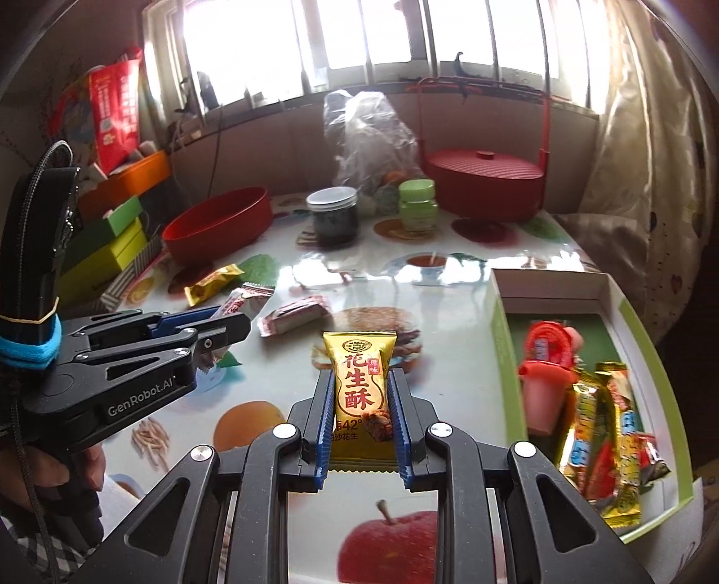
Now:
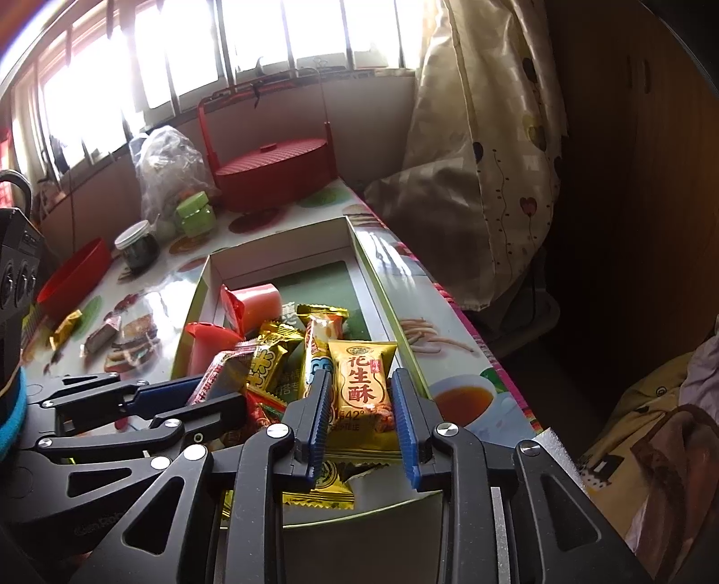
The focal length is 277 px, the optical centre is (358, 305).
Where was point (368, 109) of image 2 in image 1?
[558, 141]
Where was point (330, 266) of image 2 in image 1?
[588, 316]
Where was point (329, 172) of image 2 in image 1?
[539, 201]
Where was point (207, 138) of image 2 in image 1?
[421, 122]
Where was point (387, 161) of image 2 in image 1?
[564, 198]
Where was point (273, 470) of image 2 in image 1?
on the gripper
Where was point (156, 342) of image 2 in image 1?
[414, 350]
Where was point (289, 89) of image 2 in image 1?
[494, 97]
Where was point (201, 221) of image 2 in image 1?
[425, 213]
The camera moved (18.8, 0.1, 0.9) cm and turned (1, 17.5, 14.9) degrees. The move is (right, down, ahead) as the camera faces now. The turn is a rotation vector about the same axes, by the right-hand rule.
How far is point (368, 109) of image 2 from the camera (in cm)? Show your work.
Same point in image 1: (558, 141)
Lens distortion: too large to triangulate
Estimated depth ≈ 55.0 cm
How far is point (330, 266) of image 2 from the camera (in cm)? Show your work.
Same point in image 1: (588, 316)
Lens distortion: too large to triangulate
Estimated depth ≈ 26.3 cm
